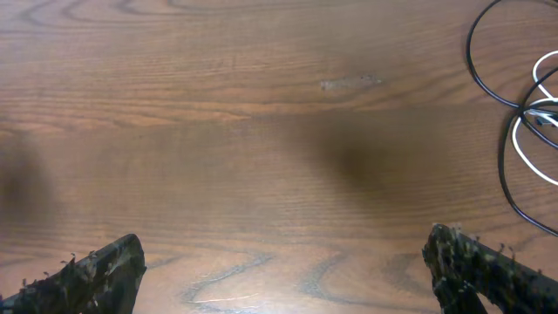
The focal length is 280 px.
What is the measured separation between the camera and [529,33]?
1.272ft

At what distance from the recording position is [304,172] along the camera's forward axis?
35.6cm

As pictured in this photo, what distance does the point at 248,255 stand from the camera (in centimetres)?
32.9

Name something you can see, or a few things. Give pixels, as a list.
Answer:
- white cable (516,142)

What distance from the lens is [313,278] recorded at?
312mm

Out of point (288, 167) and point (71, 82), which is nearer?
point (288, 167)

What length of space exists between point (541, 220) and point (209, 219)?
0.374 meters

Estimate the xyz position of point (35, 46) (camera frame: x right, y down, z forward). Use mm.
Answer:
(-424, -192, 492)

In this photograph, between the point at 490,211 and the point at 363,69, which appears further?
the point at 363,69

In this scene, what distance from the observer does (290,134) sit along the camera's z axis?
0.376m

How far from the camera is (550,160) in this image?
1.066 ft

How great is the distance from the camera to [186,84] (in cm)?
42.5

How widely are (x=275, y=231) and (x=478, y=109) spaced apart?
0.299 m

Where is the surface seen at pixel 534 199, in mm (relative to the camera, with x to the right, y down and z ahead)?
(287, 49, 313)

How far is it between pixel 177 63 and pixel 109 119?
13.2 centimetres

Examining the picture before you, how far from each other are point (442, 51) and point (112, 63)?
503mm

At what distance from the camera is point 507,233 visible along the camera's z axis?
0.998 feet

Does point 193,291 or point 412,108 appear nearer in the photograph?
point 193,291
